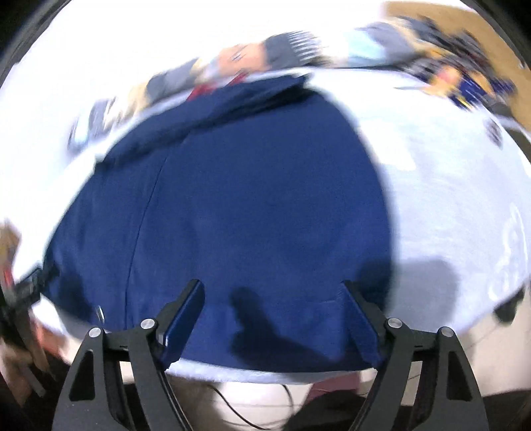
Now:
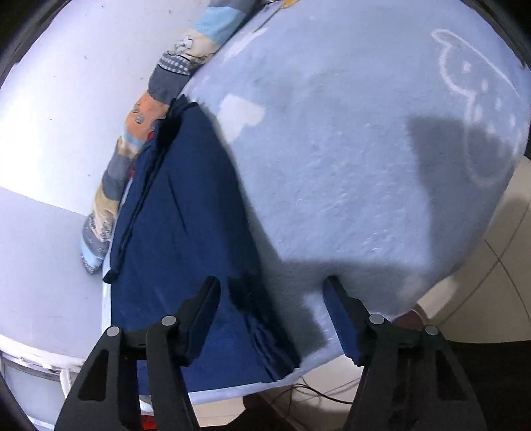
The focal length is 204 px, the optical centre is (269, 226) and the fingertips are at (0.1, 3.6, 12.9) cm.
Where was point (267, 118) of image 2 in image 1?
[416, 174]
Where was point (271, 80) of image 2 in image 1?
[421, 149]
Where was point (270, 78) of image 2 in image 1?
[421, 147]
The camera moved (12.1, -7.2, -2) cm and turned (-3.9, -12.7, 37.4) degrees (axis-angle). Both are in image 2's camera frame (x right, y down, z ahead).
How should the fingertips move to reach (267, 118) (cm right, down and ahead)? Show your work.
In image 1: (416, 174)
Lens distortion: too large to triangulate
Depth ≈ 14.7 cm
Right of the camera ≈ -0.1 cm
Down from the camera ≈ -8.6 cm
From the fingertips = (right, down, depth) − fingertips = (-0.1, -8.6, 14.7) − (0.1, 3.6, 12.9) = (-0.2, -12.2, 1.8) cm
If I closed now, would that point be between the fingertips? no
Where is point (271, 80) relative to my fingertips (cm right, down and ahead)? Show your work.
In image 1: (421, 149)
Lens distortion: too large to triangulate
Depth ≈ 16.1 cm
Right of the camera ≈ 0.2 cm
Down from the camera ≈ -14.2 cm
From the fingertips = (right, down, depth) − fingertips = (0.2, -14.2, 16.1) − (0.1, 3.6, 12.9) = (0.1, -17.8, 3.2) cm
If I closed now, would that point be between the fingertips? no
